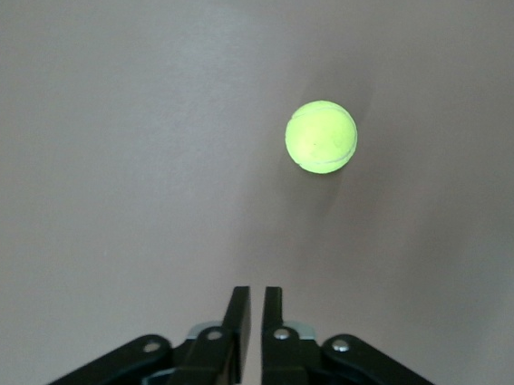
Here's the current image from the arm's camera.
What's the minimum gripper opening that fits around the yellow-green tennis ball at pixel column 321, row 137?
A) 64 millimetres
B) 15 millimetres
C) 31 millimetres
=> A
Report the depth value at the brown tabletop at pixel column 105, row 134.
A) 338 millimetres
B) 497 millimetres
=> A
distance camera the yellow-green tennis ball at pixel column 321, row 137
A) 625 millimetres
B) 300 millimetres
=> B
